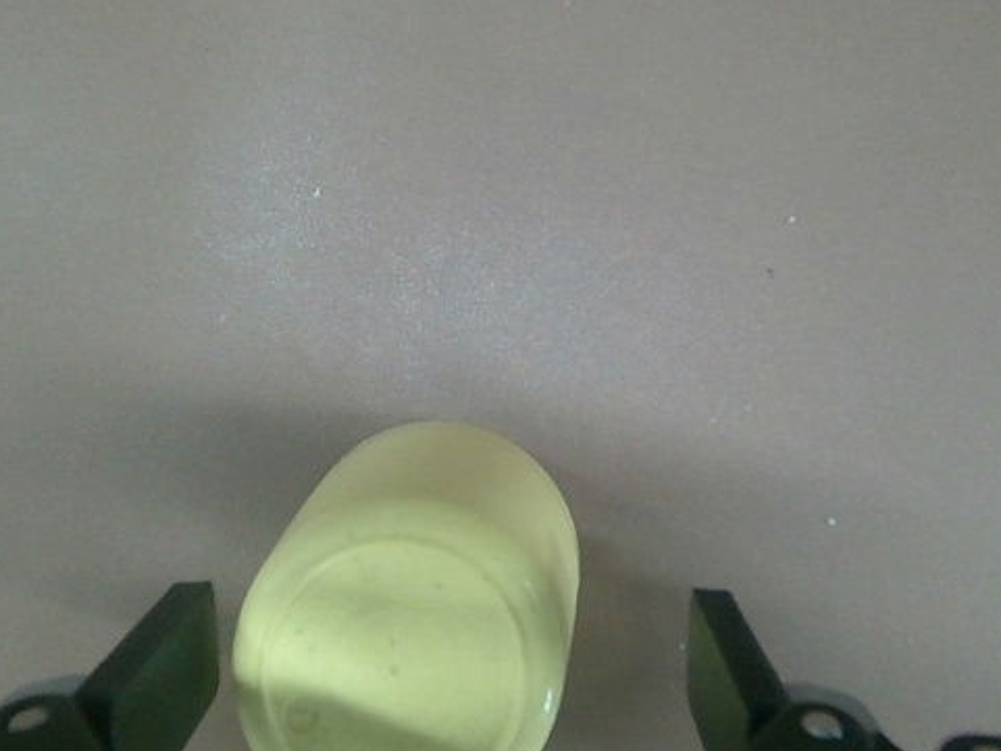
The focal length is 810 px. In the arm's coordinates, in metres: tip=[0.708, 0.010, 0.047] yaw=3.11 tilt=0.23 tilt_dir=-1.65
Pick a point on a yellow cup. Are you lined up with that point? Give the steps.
Yellow cup: pixel (415, 639)
Where the gripper would land: (460, 610)
Offset right in the image ≈ -0.006 m
Offset up in the image ≈ 0.004 m
Image right, in the arm's axes = (cos(yaw), sin(yaw)) = (cos(3.11), sin(3.11)) = (-1.000, 0.032)
Image up, in the arm's axes = (-sin(yaw), cos(yaw)) = (-0.032, -1.000)
Move = offset right · image right + offset up · image up = -0.006 · (-1.000, 0.032) + 0.004 · (-0.032, -1.000) = (0.006, -0.004) m
Goal = tip + move = (0.708, 0.010) + (0.006, -0.004) = (0.714, 0.006) m
Length of the move = √(0.006² + (-0.004)²) = 0.007 m
Lined up (within 0.02 m)? 0.007 < 0.02, so yes
